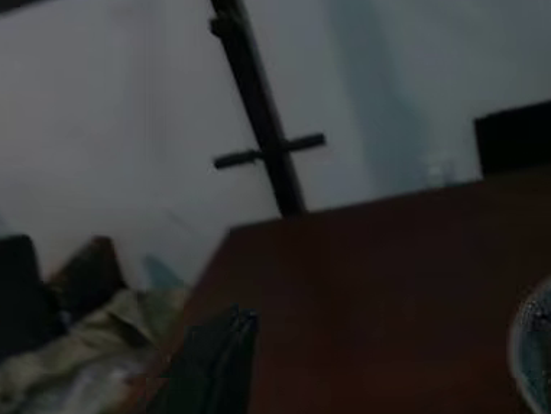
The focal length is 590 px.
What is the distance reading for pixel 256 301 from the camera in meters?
0.482

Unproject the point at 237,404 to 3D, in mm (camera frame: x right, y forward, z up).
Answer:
(-6, 90, -31)

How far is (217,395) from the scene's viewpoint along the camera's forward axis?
3.11 inches

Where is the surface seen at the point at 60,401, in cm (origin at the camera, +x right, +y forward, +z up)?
(-34.8, 96.6, -31.6)

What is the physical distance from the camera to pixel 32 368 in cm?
100.8

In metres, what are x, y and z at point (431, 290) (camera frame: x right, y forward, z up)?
(0.113, 0.412, -0.060)

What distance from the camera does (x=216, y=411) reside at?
77mm

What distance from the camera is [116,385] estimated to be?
0.960 metres

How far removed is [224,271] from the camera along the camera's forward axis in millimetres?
560

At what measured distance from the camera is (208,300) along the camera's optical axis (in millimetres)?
515

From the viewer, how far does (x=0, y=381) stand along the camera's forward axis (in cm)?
99.5

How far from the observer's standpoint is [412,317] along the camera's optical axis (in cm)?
38.8
